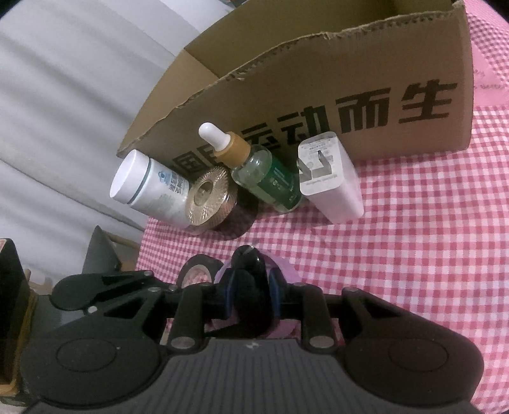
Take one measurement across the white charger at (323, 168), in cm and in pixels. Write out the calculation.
Physical size ≈ 5.7 cm
Edge pixels: (312, 136), (342, 222)
Size in the image = √((342 − 312)² + (222 − 136)²) = 91 px
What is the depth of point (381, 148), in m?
0.135
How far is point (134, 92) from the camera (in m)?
0.976
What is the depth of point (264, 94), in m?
0.115
